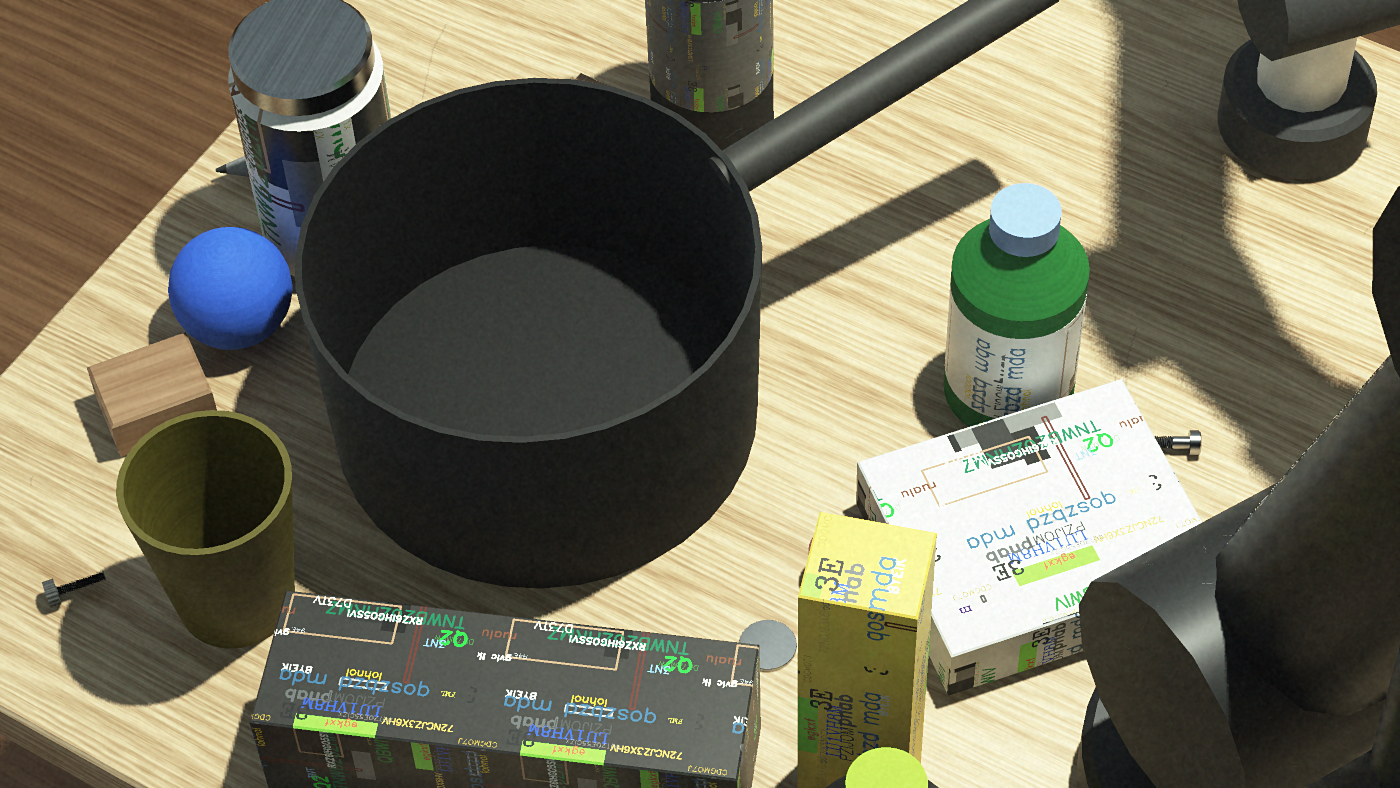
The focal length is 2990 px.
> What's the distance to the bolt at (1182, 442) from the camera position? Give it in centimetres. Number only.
134
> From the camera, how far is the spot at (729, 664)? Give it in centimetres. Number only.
121
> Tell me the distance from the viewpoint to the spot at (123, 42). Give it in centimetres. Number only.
249
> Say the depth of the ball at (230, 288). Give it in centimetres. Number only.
135
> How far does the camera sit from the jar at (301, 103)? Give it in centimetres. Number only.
131
